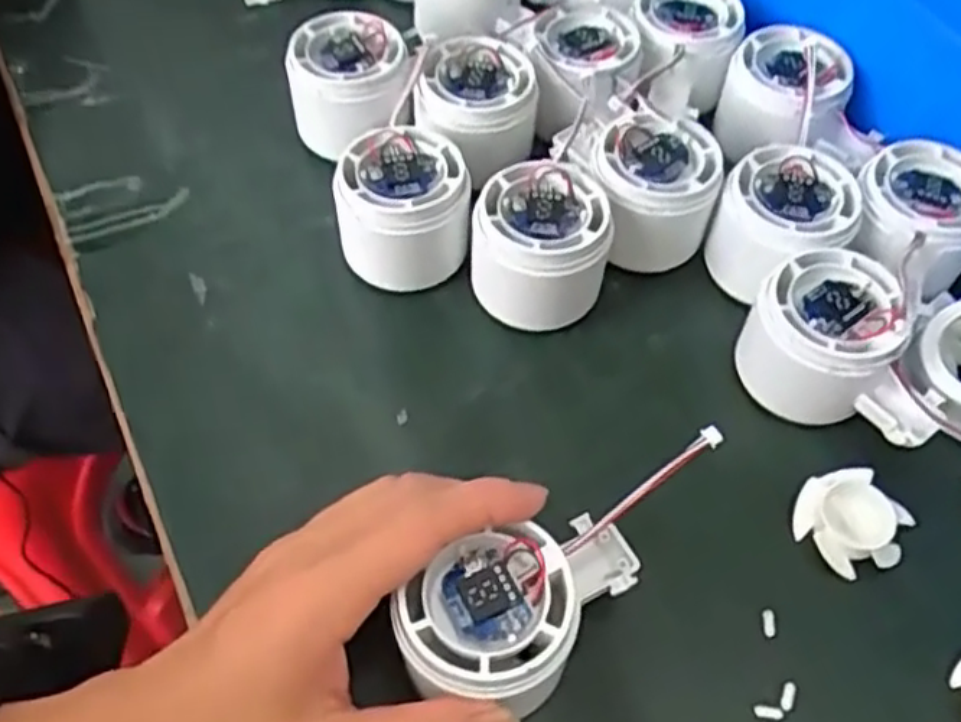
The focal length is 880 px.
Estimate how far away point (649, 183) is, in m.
0.382
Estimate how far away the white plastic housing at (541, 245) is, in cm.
39.0
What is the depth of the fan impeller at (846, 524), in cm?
34.2
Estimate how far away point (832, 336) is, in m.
0.342
